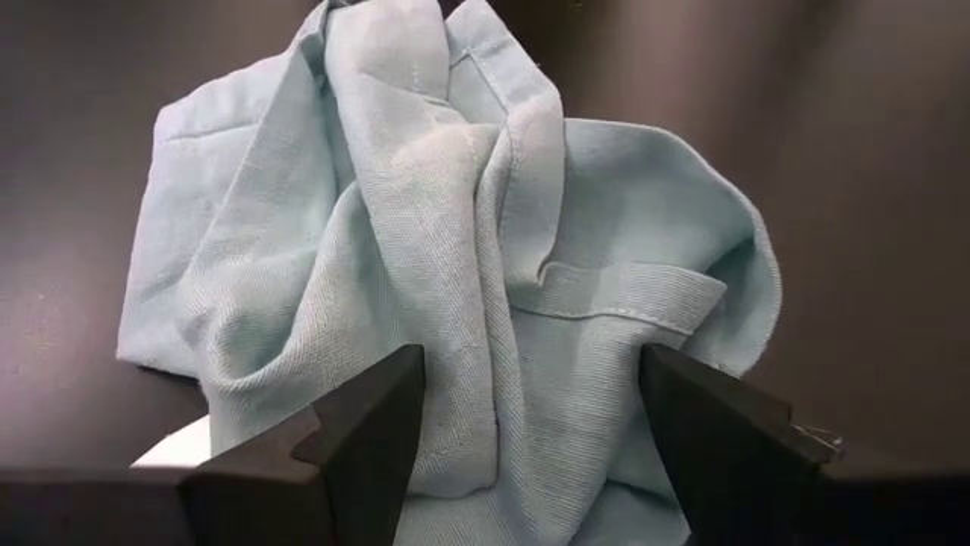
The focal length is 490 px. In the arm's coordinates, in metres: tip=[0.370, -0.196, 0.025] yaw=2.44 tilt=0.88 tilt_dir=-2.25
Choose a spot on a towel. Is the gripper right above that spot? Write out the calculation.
Towel: pixel (455, 258)
Where the gripper would land: (532, 385)
Error right in the image ~ -0.017 m
Error up in the image ~ 0.023 m
Image right, in the arm's axes = (cos(yaw), sin(yaw)) = (cos(2.44), sin(2.44)) = (-0.764, 0.645)
Image up, in the arm's axes = (-sin(yaw), cos(yaw)) = (-0.645, -0.764)
Move = error right * image right + error up * image up = -0.017 * (-0.764, 0.645) + 0.023 * (-0.645, -0.764) = (-0.002, -0.029) m
New position = tip + move = (0.370, -0.196) + (-0.002, -0.029) = (0.368, -0.225) m
Distance to move = sqrt((-0.002)**2 + (-0.029)**2) = 0.029 m
Lined up (within 0.02 m)? 0.029 >= 0.02, so no
